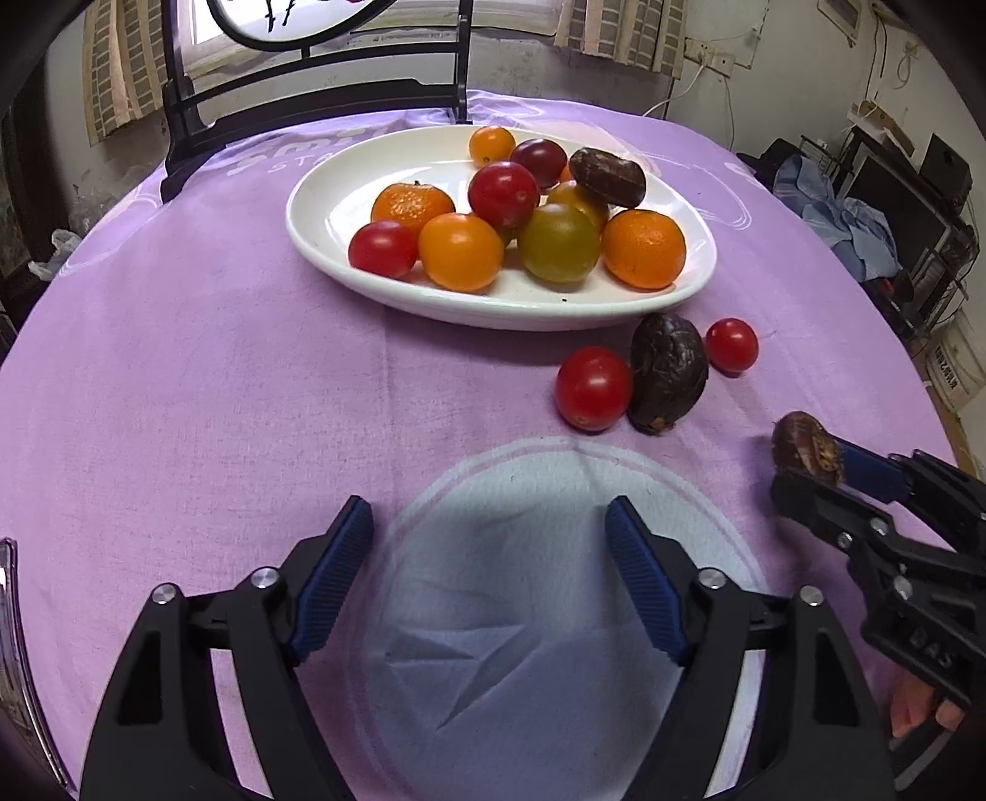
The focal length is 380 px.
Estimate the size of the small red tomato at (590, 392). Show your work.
True span ≈ 3.1 cm
Edges: (574, 426), (611, 351)
Span in the image = √((611 - 574)² + (426 - 351)²) = 84 px
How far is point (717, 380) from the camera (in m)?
0.166
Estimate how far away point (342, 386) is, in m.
0.145
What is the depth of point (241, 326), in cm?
15.9
